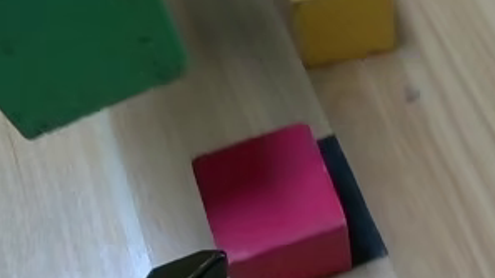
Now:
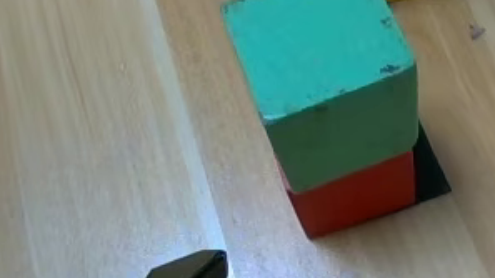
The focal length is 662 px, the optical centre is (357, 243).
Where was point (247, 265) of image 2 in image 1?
out of view
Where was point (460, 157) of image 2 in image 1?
[397, 219]
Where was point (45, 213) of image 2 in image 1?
out of view
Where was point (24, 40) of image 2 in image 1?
out of view
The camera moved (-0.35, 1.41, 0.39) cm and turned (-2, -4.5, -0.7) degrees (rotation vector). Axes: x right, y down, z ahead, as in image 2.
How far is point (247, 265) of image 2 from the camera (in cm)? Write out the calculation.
Same point in image 1: out of view, so can't triangulate
Estimated depth ≈ 22.9 cm
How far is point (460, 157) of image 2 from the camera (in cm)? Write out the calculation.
Same point in image 1: (397, 219)
Lens distortion: small
Corrected for the turn = (397, 219) rotated by (2, 4.5, 0.7) degrees = (450, 196)
Disparity in y = 196 − 157 = 39 px
Pixels from centre = 196 − 243 = -47 px
Depth = (focal length × move down − pixels from centre × move ahead) ÷ disparity = (662 × 1.41 − (-47) × 0.39) ÷ 39 = (933.42 − (-18.33)) ÷ 39 = 951.75 ÷ 39 = 24.4 cm
